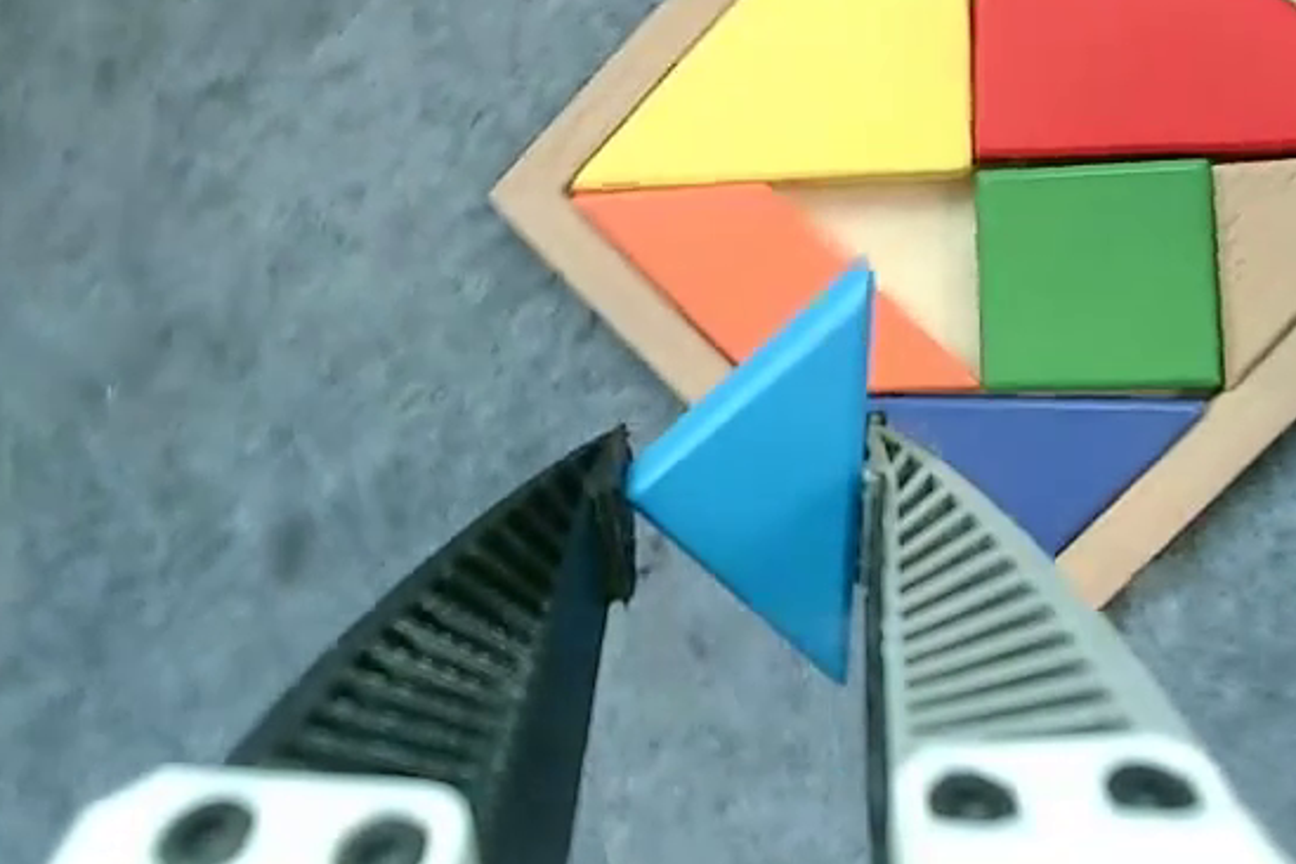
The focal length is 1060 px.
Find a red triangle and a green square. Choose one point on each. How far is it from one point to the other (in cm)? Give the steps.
Red triangle: at (1139, 5), depth ~ 16.4 cm
Green square: at (1096, 275), depth ~ 16.3 cm
Difference across the image ~ 4.2 cm
Depth difference = 16.4 - 16.3 = 0.1 cm
Total distance = sqrt(difference across the image**2 + depth difference**2) = sqrt(4.2**2 + 0.1**2) = 4.2 cm
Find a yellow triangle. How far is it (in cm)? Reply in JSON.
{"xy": [836, 24], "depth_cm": 17.4}
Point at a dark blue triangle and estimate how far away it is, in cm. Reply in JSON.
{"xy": [1049, 454], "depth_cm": 16.3}
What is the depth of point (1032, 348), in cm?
16.5
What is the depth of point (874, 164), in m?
0.171
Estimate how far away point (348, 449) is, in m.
0.198
